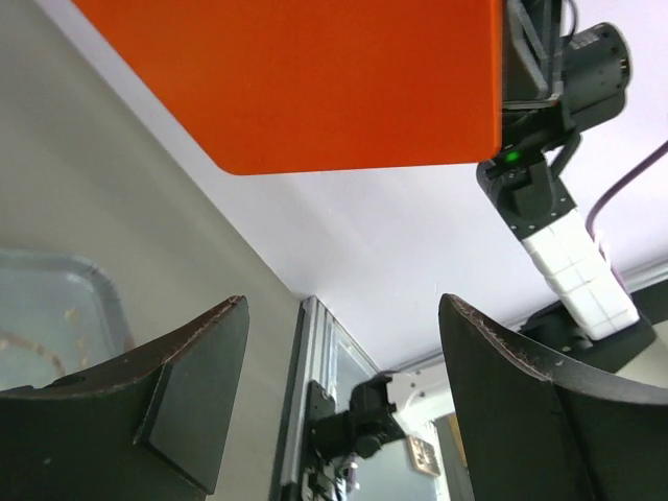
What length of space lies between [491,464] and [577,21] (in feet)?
2.23

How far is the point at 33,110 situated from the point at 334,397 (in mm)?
602

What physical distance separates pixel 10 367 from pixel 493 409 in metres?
0.36

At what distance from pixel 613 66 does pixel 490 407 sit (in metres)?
0.31

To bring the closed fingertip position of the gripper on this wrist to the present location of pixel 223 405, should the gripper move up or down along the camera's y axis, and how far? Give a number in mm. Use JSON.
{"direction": "down", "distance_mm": 27}

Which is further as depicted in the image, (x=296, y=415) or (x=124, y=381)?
(x=296, y=415)

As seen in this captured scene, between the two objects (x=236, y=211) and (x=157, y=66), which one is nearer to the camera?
(x=157, y=66)

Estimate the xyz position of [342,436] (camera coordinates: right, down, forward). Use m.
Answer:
(0.005, 0.264, 0.578)

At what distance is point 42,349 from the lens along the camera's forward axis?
0.33 metres

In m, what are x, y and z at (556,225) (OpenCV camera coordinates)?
(0.200, -0.023, 0.372)

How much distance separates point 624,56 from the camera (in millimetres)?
296

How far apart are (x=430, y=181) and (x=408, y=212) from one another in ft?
0.23

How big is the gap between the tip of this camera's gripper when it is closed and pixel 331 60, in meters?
0.12

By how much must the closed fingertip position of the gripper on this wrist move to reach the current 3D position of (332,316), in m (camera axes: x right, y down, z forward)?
(-0.016, 0.124, 0.741)

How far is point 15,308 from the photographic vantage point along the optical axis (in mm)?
330

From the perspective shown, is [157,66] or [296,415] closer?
[157,66]

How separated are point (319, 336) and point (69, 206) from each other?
49.3cm

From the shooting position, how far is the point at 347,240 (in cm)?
78.5

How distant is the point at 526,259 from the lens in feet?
2.62

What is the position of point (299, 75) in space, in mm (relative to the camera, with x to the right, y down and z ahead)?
(-21, -92, 212)

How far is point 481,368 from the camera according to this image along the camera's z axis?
0.10m

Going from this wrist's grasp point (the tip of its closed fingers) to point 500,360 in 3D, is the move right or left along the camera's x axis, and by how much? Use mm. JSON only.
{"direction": "right", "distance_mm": 34}

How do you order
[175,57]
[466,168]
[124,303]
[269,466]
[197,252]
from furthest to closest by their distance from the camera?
1. [466,168]
2. [197,252]
3. [269,466]
4. [124,303]
5. [175,57]

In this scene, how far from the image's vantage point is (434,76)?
7.83 inches

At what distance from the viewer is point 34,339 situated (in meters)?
0.33

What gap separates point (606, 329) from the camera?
0.44 meters

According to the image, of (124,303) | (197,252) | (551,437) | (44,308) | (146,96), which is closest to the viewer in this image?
(551,437)
